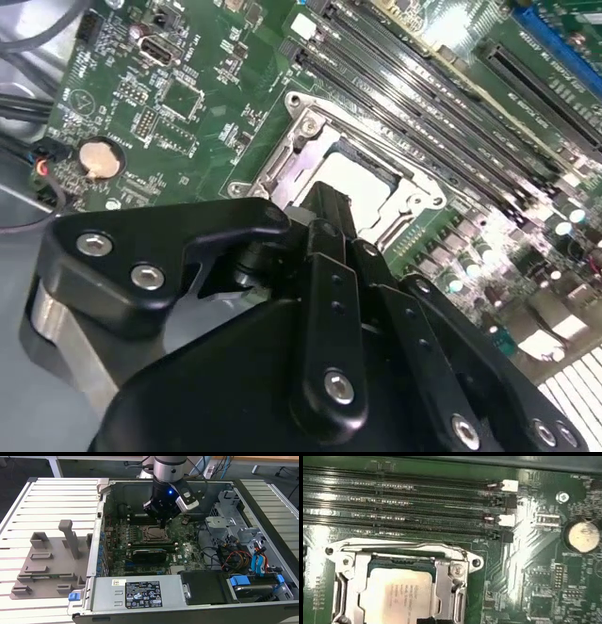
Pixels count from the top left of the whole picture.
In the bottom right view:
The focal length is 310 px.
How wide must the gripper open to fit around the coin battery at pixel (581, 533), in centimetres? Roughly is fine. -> Roughly 2 centimetres
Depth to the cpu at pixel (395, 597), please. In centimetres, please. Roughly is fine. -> Roughly 19 centimetres
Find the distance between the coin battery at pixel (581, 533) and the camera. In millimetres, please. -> Roughly 198 millimetres
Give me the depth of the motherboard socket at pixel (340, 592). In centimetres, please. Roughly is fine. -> Roughly 20 centimetres
